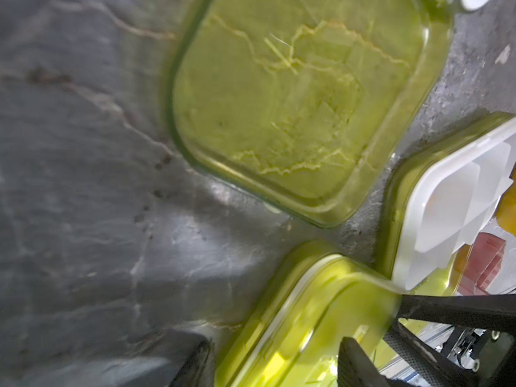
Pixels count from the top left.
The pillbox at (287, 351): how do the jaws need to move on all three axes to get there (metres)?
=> right by 0.004; up by 0.008; back by 0.003
